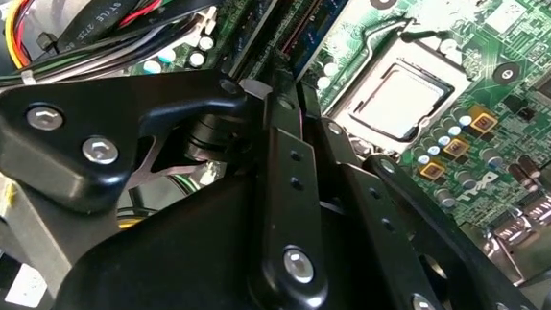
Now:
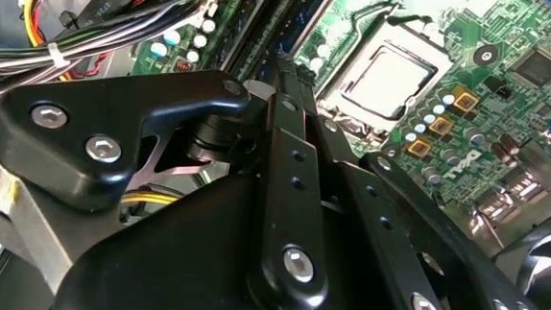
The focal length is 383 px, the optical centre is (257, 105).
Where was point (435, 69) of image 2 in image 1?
[451, 88]
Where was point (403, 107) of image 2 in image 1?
[416, 127]
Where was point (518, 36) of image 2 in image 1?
[542, 53]
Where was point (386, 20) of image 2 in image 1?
[399, 36]
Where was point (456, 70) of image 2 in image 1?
[474, 89]
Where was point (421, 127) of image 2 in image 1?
[435, 149]
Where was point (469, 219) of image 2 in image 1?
[484, 242]
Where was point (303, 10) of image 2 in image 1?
[312, 29]
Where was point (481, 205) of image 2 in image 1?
[497, 229]
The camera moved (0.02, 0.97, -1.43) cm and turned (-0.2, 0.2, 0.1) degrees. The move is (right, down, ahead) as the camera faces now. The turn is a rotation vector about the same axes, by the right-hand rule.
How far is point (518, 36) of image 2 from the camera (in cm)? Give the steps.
Same point in image 1: (542, 53)
Lens distortion: small
With the camera's turn undone = (542, 53) rotated by (0.2, -0.2, -0.1) degrees = (540, 51)
Disparity in x = 540 − 518 = 22 px
Pixels from centre = 540 − 257 = 283 px
Depth = (focal length × move right − pixels from centre × move ahead) / disparity = (383 × 0.02 − 283 × (-1.43)) / 22 = (7.66 − (-404.69)) / 22 = 412.35 / 22 = 18.7 cm
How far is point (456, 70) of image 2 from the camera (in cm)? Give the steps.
Same point in image 1: (474, 89)
Lens distortion: small
With the camera's turn undone = (474, 89) rotated by (0.2, -0.2, -0.1) degrees = (472, 87)
Disparity in y = 87 − 70 = 17 px
Pixels from centre = 87 − 105 = -18 px
Depth = (focal length × move down − pixels from centre × move ahead) / disparity = (383 × 0.97 − (-18) × (-1.43)) / 17 = (371.51 − 25.74) / 17 = 345.77 / 17 = 20.3 cm
